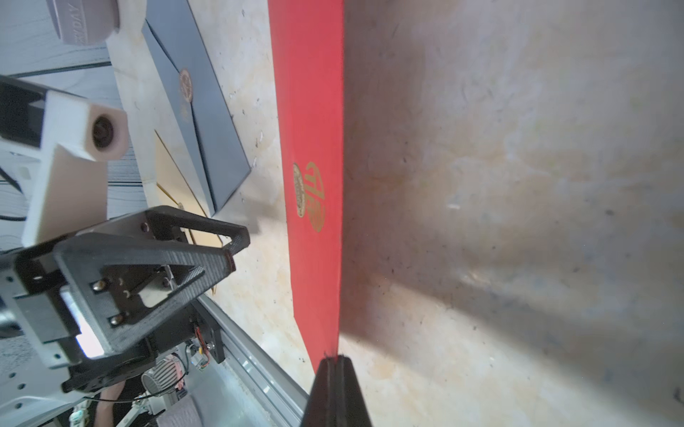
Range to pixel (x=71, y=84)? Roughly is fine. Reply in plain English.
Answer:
From the viewpoint of this photo, pixel (x=71, y=84) is 0.46 metres away.
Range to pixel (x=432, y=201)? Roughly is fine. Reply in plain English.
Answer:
From the viewpoint of this photo, pixel (x=432, y=201) is 0.10 metres away.
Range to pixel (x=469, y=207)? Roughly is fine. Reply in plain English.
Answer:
From the viewpoint of this photo, pixel (x=469, y=207) is 0.09 metres away.
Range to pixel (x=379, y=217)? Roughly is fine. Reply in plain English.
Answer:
From the viewpoint of this photo, pixel (x=379, y=217) is 0.12 metres away.
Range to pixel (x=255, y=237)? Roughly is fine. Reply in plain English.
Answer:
From the viewpoint of this photo, pixel (x=255, y=237) is 0.21 metres away.
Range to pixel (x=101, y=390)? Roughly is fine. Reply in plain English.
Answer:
From the viewpoint of this photo, pixel (x=101, y=390) is 0.31 metres away.
